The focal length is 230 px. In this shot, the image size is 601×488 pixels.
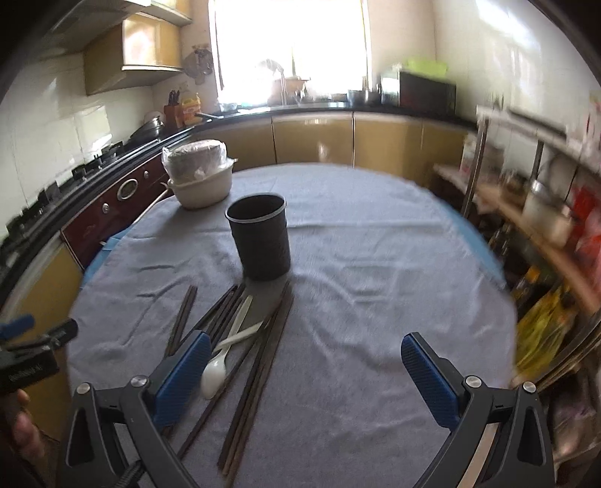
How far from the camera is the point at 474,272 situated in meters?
0.304

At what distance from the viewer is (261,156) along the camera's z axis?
1140 millimetres

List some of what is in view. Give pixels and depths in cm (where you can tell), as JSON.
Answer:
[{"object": "upright black holder", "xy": [263, 240], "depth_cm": 28.5}, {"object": "shelf rack", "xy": [526, 210]}]

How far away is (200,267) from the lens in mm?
363

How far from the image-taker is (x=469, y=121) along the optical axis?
99.0cm

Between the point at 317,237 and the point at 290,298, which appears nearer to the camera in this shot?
the point at 290,298

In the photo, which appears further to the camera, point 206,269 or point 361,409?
point 206,269

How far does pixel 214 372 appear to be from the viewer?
8.65 inches

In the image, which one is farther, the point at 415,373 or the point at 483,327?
the point at 483,327

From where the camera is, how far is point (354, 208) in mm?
475

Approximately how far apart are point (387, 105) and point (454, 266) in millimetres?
1353

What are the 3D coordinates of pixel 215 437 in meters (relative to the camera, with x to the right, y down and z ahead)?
(-0.088, 0.172, 0.170)

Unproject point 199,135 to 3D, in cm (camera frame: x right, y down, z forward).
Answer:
(-57.5, -70.7, 102.2)

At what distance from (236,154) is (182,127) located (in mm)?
723

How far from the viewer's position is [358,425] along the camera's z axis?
0.582ft

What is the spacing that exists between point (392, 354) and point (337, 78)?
6.101 ft

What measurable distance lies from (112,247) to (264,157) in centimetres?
93.6

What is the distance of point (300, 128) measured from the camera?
3.460 ft
